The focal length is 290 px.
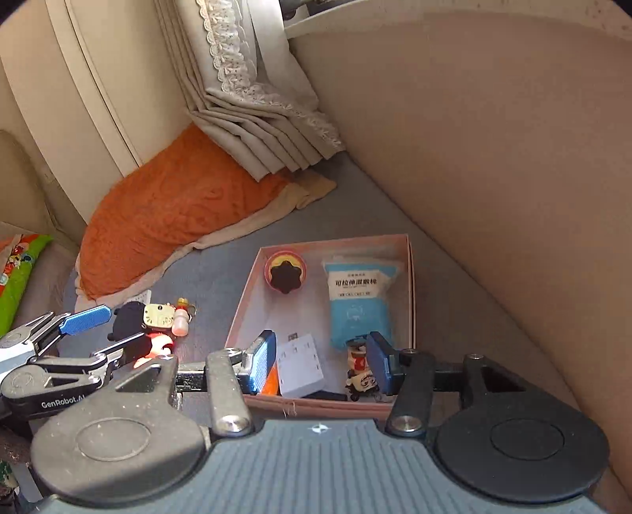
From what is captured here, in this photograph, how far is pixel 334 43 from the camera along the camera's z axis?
1.180ft

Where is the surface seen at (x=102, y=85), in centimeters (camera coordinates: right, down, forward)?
(-61.0, -50.6, 53.9)

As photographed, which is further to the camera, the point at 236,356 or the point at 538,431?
the point at 236,356

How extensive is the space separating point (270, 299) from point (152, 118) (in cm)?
66.6

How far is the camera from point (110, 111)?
23.48 inches

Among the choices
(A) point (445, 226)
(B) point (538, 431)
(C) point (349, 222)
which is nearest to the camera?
(B) point (538, 431)

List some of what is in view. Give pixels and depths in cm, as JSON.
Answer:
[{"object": "pink-topped yellow toy", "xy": [284, 273], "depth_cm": 37.8}, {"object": "pink cardboard box", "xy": [410, 276], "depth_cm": 29.4}, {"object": "orange blanket", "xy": [177, 205], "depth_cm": 56.5}, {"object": "blue packet", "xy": [355, 300], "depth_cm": 31.6}, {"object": "white card", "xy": [300, 363], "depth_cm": 30.5}, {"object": "wind-up doll", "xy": [359, 371], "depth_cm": 28.0}]

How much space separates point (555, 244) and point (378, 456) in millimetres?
231

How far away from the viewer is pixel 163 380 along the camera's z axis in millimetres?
70

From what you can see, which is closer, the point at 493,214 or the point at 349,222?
the point at 493,214

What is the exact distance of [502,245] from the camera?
0.254 metres

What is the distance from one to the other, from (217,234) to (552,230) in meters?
0.534

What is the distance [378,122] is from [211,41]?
37.4 centimetres

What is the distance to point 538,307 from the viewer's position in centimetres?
22.7

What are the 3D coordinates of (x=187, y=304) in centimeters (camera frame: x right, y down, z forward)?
(-21.8, 6.2, 44.8)

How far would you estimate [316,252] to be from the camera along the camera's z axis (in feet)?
1.232

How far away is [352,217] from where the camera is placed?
0.480m

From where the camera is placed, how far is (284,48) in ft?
1.640
